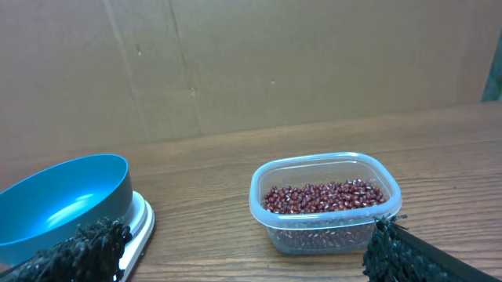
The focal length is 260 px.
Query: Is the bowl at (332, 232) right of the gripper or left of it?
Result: Relative to my fingers, the bowl at (332, 232) is on my right.
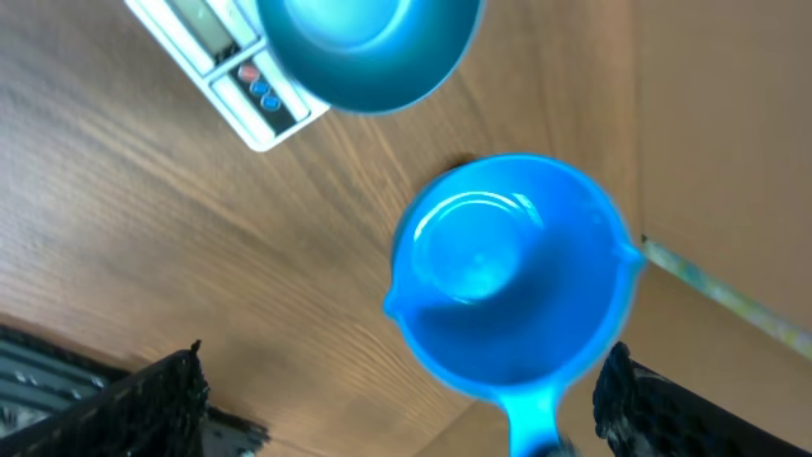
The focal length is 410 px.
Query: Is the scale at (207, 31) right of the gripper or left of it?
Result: Relative to my fingers, the scale at (207, 31) is on my left.
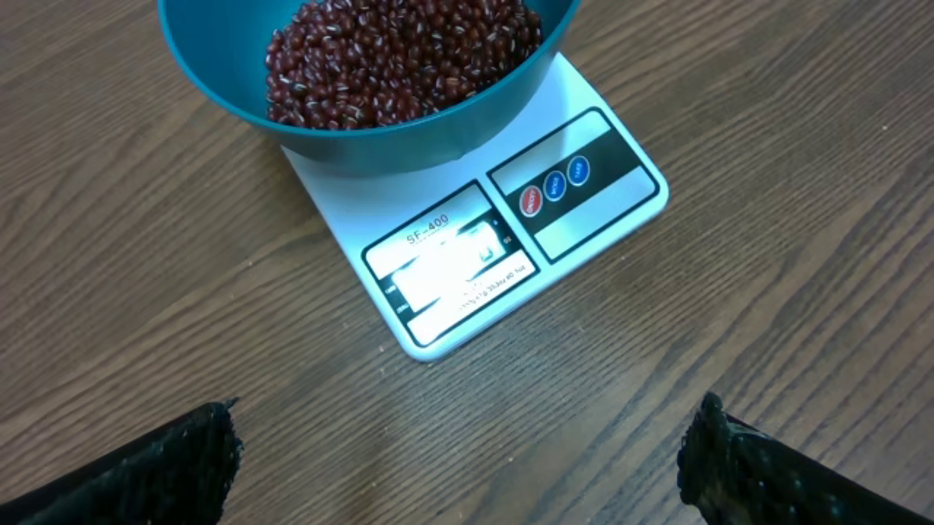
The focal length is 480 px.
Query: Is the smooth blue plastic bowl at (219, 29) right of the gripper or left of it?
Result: Relative to my fingers, the smooth blue plastic bowl at (219, 29) is on my left.
